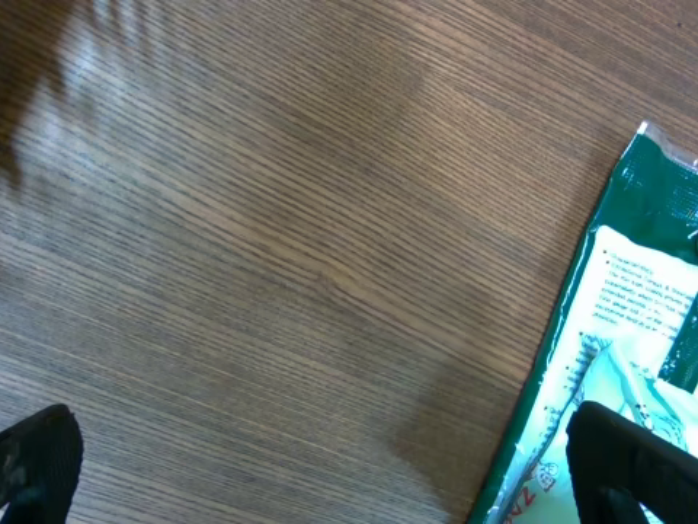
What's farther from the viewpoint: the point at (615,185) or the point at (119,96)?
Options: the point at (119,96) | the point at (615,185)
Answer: the point at (615,185)
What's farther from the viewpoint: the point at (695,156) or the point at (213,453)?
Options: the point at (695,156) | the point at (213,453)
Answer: the point at (695,156)
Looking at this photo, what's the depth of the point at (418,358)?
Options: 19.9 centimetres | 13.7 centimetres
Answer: 19.9 centimetres
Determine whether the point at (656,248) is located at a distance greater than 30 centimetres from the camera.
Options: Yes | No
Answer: No
